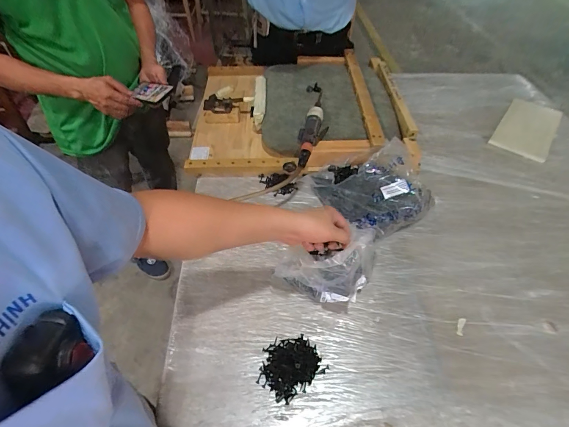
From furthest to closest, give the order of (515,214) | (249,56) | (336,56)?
1. (249,56)
2. (336,56)
3. (515,214)

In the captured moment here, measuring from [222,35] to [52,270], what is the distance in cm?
226.3

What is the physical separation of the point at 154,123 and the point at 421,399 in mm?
1106

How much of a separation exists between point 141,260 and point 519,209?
57.24 inches

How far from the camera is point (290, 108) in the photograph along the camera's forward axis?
948 mm

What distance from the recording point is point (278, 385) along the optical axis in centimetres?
54.4

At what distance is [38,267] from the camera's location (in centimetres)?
21.9

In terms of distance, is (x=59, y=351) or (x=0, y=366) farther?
(x=59, y=351)

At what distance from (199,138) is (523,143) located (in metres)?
0.956

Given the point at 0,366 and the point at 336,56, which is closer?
the point at 0,366

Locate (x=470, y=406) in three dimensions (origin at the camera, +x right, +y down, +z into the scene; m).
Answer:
(0.294, 0.306, 0.515)

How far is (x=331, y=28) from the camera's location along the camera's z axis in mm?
1139

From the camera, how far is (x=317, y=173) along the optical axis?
835 mm

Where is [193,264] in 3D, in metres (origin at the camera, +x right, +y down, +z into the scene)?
(-0.195, 0.110, 0.697)

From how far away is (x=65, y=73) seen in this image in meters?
0.844

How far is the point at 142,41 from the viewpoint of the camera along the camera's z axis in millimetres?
1007

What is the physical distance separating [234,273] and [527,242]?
2.089ft

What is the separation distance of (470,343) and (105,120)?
1024 millimetres

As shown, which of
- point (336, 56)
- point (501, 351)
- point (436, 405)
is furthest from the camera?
point (336, 56)

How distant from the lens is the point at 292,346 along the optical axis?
0.584 meters

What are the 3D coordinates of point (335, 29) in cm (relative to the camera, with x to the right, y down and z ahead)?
(18.4, -65.6, 116.1)

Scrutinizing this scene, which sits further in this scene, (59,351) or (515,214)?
(515,214)

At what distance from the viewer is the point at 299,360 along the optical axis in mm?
569
